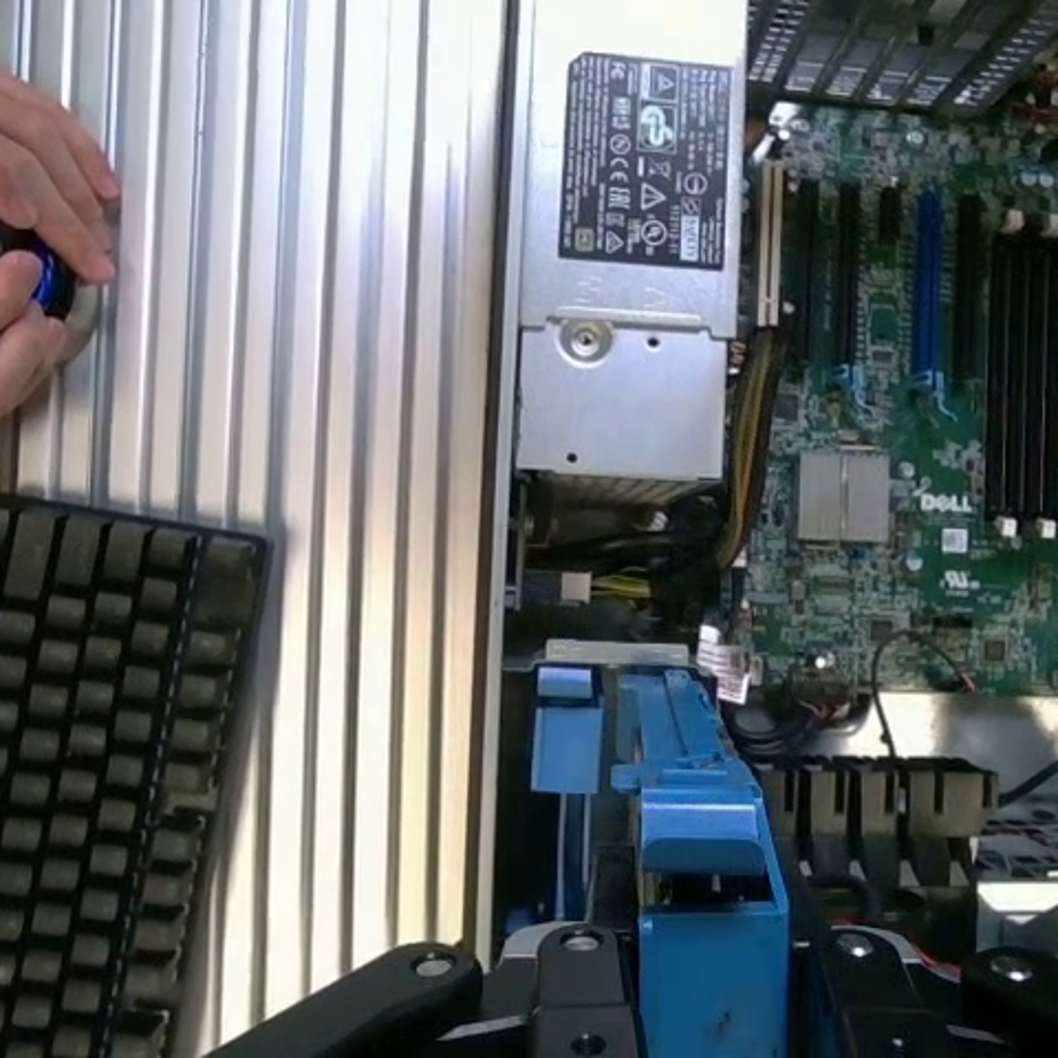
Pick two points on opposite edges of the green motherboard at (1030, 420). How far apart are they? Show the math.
Physical span ~ 28.0 cm
Edges: (1017, 694), (1044, 126)
Span in pixels = sqrt((1044 - 1017)**2 + (694 - 126)**2) = 569 px
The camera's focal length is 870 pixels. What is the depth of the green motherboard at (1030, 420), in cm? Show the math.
Depth = focal length * physical span / span in pixels = 870 * 28.0 / 569 = 42.8 cm
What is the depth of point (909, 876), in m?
0.333
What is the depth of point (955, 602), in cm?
41.7
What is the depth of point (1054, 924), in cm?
29.7
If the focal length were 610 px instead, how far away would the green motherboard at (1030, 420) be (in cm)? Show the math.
Depth = focal length * physical span / span in pixels = 610 * 28.0 / 569 = 30.0 cm
